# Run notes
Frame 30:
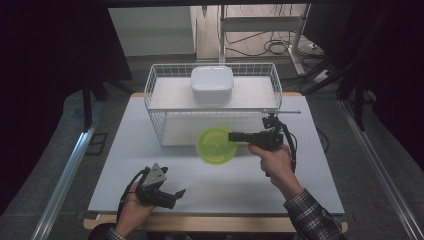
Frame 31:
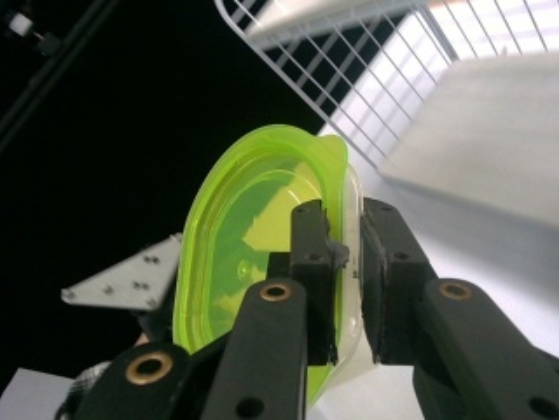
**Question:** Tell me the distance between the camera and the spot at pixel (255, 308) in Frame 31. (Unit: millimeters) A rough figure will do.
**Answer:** 71

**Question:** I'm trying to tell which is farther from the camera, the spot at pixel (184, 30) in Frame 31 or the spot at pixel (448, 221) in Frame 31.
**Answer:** spot at pixel (184, 30) in Frame 31

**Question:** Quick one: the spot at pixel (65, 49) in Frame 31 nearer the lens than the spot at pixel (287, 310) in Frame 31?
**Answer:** no

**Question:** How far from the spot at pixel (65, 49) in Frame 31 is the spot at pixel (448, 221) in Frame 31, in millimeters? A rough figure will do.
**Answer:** 1005

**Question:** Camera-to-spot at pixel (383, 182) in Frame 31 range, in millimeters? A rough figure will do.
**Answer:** 401

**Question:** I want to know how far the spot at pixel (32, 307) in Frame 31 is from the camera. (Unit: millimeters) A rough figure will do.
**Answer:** 1117

